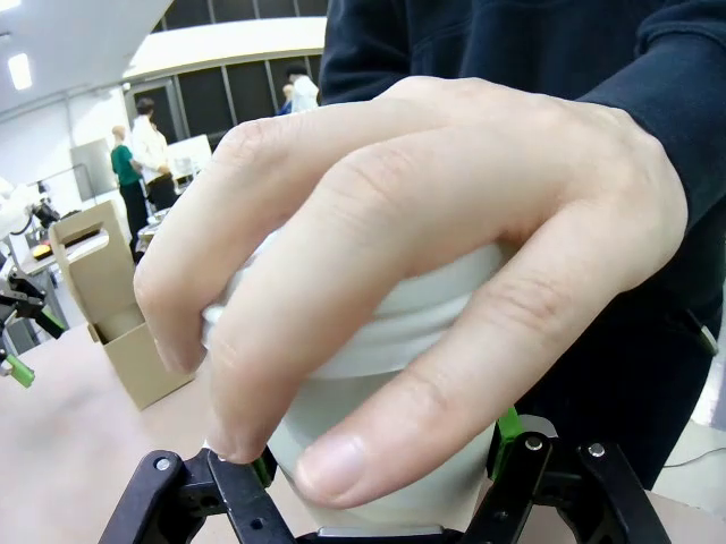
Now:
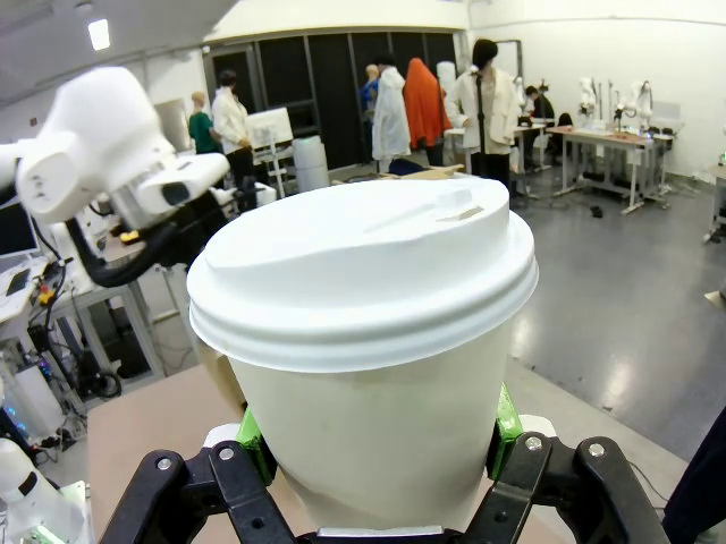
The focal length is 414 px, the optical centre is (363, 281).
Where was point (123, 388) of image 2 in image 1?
hidden
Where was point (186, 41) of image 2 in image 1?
[106, 78]
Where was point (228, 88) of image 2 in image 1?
[146, 117]
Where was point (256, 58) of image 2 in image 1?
[176, 91]
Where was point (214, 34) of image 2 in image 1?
[133, 70]
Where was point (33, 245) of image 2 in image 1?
out of view
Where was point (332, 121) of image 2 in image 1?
hidden
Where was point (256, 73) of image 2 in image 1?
[177, 106]
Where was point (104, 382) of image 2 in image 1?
hidden
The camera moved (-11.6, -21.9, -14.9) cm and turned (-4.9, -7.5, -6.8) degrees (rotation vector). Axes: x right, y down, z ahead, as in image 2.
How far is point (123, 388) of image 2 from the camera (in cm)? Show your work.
Match in image 1: hidden, so can't triangulate
Depth by eye ≈ 195.3 cm
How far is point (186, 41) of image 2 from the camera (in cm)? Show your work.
Match in image 1: (106, 78)
Lens distortion: too large to triangulate
Depth by eye ≈ 475.9 cm
